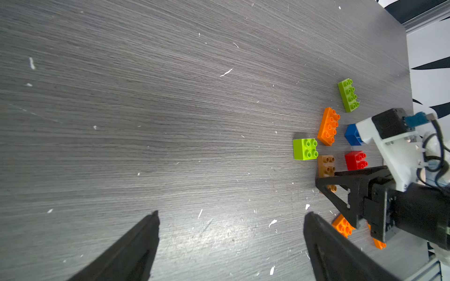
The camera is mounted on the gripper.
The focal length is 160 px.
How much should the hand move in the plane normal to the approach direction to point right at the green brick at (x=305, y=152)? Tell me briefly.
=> Move 5 in to the right and 2 in down.
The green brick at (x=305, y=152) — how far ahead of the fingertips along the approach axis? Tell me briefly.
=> 6 in in the pointing direction.
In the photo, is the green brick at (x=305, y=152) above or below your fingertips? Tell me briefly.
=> In the photo, the green brick at (x=305, y=152) is above the fingertips.
